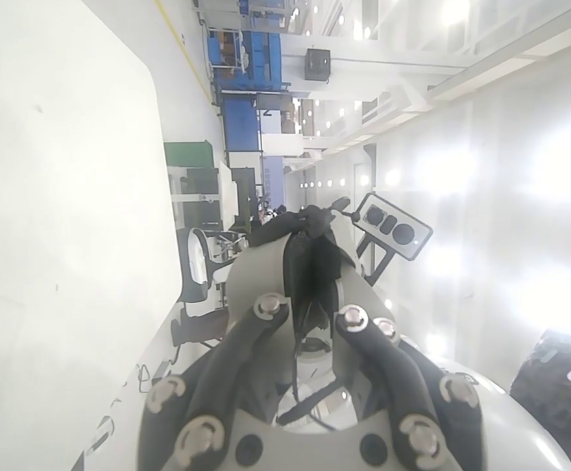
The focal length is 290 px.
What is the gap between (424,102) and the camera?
5.125 meters

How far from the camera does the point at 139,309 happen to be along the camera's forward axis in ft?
1.976

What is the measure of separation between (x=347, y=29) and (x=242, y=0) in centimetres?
212.8

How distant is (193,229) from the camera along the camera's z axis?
2600mm

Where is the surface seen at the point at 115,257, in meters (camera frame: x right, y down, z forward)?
(-0.282, 0.039, 0.530)

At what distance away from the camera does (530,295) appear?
3.650m

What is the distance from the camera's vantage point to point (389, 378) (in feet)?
0.226

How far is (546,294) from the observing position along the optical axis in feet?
11.386

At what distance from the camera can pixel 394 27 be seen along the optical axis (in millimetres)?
5241

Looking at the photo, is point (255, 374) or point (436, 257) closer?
point (255, 374)

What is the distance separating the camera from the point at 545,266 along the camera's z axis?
11.456 ft

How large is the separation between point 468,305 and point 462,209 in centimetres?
164.2

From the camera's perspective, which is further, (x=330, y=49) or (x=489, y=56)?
(x=330, y=49)

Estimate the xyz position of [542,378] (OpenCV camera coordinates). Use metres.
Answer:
(0.465, 0.259, 0.462)

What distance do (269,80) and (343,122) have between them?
7.685 ft

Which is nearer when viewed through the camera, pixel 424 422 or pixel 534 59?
pixel 424 422

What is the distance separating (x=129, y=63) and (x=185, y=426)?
2.472 ft
